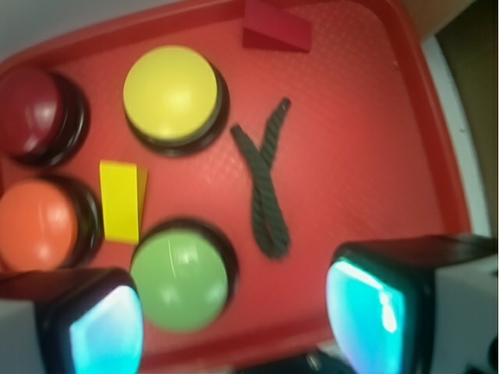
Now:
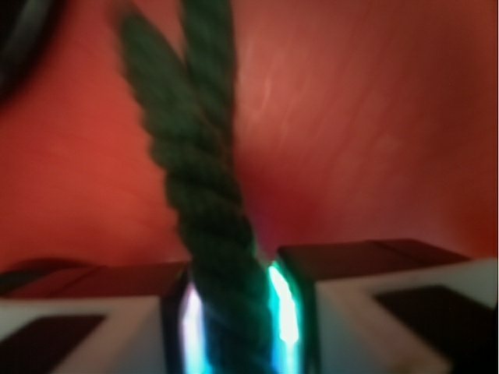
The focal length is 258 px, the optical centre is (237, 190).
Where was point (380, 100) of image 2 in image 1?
[336, 171]
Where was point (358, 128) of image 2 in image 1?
[326, 180]
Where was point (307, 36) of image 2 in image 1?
[313, 143]
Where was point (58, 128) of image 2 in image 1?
[210, 155]
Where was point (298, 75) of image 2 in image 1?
[307, 156]
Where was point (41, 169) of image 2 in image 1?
[197, 170]
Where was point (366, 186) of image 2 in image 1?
[326, 202]
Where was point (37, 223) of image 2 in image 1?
[187, 192]
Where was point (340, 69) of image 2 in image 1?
[323, 157]
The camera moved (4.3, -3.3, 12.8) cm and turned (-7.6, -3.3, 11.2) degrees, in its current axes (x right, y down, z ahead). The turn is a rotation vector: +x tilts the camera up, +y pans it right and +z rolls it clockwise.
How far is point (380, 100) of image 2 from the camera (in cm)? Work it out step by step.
In image 1: (336, 171)
Lens distortion: too large to triangulate
Estimated depth ~ 7.9 cm
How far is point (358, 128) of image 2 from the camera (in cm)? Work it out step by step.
In image 1: (326, 180)
Lens distortion: small
Without the rotation = (326, 180) rotated by (7.6, 3.3, -11.2) degrees = (338, 126)
Disparity in x = 338 - 358 = -20 px
Pixels from centre = 338 - 237 = 101 px
Depth = (focal length * move right - pixels from centre * move ahead) / disparity = (258 * 4.3 - 101 * 12.8) / (-20) = (1109.4 - 1292.8) / (-20) = -183.4 / (-20) = 9.2 cm
